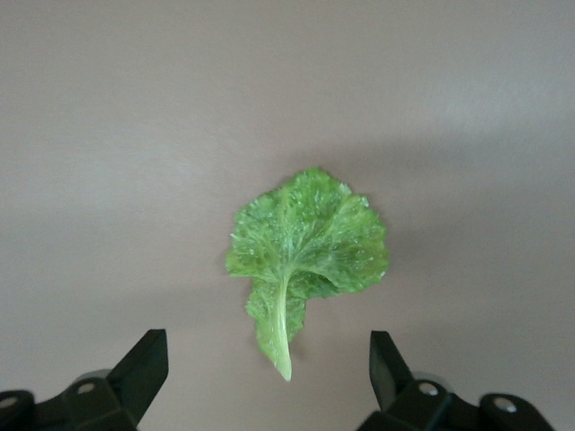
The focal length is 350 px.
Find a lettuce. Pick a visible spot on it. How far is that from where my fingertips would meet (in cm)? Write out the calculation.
Where the fingertips would meet: pixel (268, 350), depth ≈ 16.4 cm
Lettuce: pixel (308, 238), depth ≈ 28.1 cm
Forward = object depth - fingertip depth = 28.1 - 16.4 = 11.7 cm
Right of the fingertips ≈ 2.5 cm
Down from the fingertips ≈ -4.7 cm
Distance = sqrt(forward^2 + right^2 + down^2) = sqrt(11.7^2 + 2.5^2 + (-4.7)^2) = 12.9 cm
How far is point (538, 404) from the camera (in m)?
0.32
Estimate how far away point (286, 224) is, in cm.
28.2
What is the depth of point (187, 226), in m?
0.29
